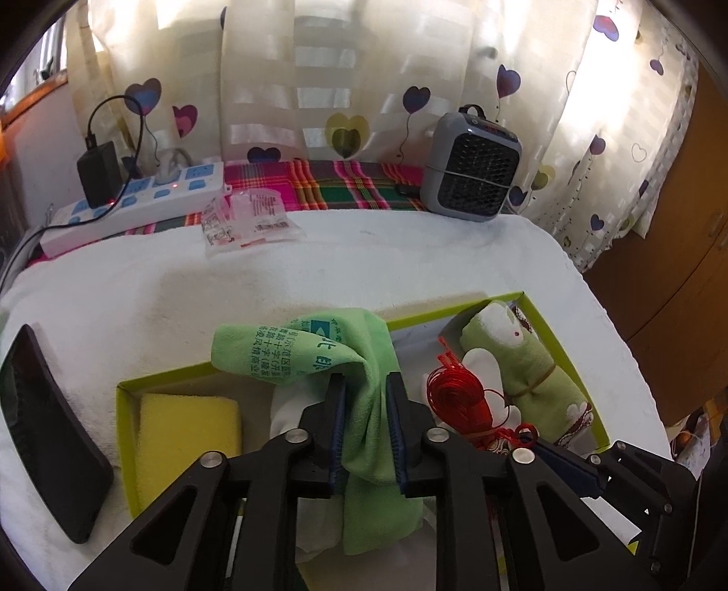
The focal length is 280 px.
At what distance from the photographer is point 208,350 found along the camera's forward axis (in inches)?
5.97

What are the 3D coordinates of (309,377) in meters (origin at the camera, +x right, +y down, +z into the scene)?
(-0.023, 0.030, 0.117)

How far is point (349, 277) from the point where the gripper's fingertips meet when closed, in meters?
0.105

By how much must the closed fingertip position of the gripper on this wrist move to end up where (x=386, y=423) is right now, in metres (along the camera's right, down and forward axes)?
(0.010, 0.012, -0.024)

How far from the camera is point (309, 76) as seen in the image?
0.244 meters

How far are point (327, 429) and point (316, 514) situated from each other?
4.7 cm

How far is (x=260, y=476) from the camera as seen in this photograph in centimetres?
6.0

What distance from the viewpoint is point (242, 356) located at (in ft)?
0.354

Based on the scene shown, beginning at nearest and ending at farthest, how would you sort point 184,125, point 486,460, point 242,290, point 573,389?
point 486,460
point 573,389
point 242,290
point 184,125

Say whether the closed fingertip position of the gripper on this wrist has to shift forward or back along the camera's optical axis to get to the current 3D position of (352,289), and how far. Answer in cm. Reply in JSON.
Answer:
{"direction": "forward", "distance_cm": 7.8}

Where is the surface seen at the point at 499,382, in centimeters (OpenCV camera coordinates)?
(7.6, 4.1, 13.9)

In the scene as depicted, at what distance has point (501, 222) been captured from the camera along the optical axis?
1.144ft

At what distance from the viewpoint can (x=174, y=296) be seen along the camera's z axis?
168 millimetres

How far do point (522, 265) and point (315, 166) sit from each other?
0.298 metres

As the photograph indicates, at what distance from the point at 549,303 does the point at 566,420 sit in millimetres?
179

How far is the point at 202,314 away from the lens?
0.543 ft

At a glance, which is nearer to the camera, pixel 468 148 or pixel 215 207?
pixel 215 207

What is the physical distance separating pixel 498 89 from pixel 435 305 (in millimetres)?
408

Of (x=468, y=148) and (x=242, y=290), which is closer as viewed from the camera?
(x=242, y=290)

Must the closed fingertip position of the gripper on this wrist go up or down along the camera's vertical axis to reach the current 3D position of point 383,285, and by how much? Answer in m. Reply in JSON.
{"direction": "up", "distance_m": 0.053}

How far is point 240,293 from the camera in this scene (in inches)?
7.20

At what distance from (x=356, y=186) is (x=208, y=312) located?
0.817 feet

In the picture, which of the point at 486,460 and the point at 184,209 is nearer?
the point at 486,460

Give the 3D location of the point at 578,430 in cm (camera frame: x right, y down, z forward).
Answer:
(12.7, 7.2, 11.7)

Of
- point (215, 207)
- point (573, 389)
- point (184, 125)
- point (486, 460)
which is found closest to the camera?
point (486, 460)

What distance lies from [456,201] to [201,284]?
28.3cm

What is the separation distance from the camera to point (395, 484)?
0.329 ft
